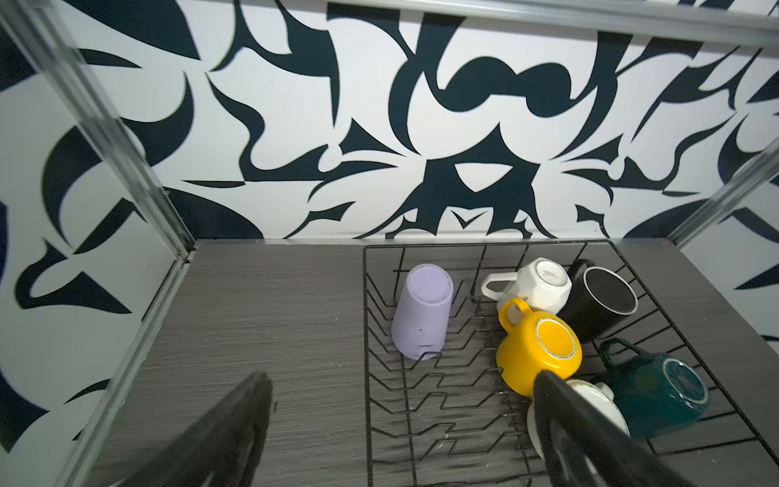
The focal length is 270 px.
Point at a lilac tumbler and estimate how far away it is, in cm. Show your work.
Position in the image: (420, 322)
Edge pixels: (397, 307), (448, 316)
Apparent span = sqrt((448 - 397)^2 + (316 - 307)^2) = 52 px
Physical span: about 7.0 cm
Distance = focal length * physical span / apparent span = 270 * 7.0 / 52 = 36.3 cm
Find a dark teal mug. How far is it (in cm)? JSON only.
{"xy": [661, 393], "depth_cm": 32.0}
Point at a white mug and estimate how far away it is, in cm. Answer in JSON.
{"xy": [539, 283], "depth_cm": 39.4}
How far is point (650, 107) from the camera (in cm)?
48.2
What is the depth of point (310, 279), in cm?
51.8
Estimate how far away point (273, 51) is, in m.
0.368
